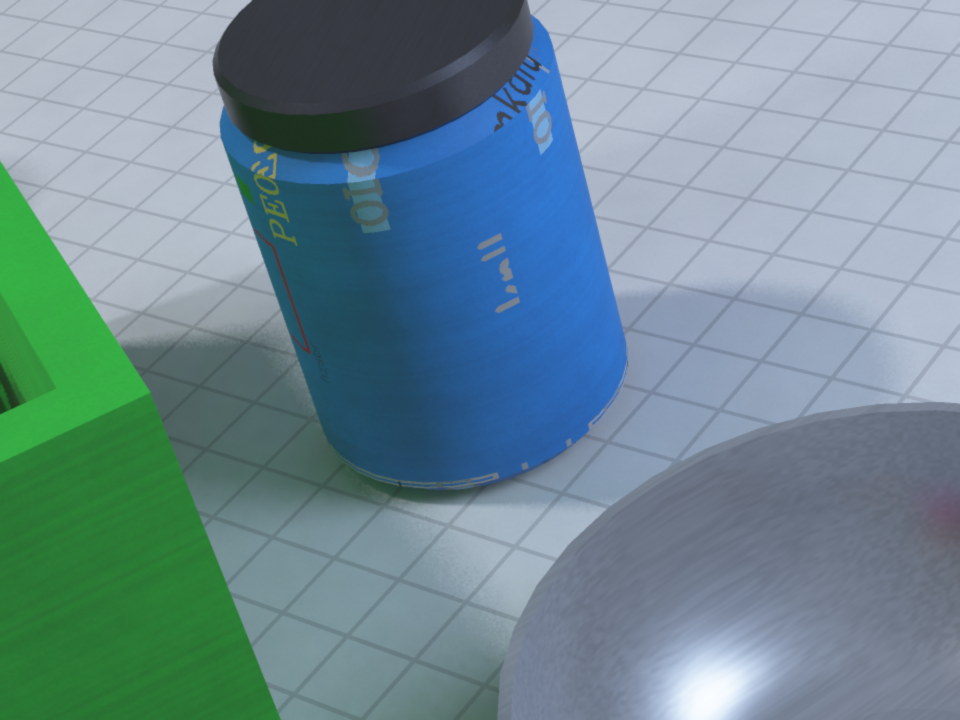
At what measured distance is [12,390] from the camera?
61.3 cm

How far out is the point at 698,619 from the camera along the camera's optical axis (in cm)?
56.9

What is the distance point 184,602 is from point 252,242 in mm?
339

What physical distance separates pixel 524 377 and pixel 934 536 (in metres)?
0.12

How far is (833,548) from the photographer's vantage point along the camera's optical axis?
0.57 m

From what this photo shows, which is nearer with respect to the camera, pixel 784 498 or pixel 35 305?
pixel 35 305

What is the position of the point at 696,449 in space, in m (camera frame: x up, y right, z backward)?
(-0.024, 0.058, -0.654)

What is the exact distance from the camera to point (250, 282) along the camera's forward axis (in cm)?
76.9

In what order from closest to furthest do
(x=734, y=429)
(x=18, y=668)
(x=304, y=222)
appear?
1. (x=18, y=668)
2. (x=304, y=222)
3. (x=734, y=429)

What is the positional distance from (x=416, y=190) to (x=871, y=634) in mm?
153

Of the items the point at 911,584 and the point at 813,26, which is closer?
the point at 911,584

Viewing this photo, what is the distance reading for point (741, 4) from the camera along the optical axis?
0.83 meters

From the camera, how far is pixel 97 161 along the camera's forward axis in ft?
2.79

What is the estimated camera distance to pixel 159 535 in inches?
17.69

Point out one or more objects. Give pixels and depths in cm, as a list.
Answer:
- jar (424, 230): 60.6 cm

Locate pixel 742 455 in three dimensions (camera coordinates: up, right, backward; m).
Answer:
(-0.022, 0.061, -0.567)

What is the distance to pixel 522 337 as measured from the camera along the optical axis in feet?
2.08

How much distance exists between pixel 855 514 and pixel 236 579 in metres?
0.18
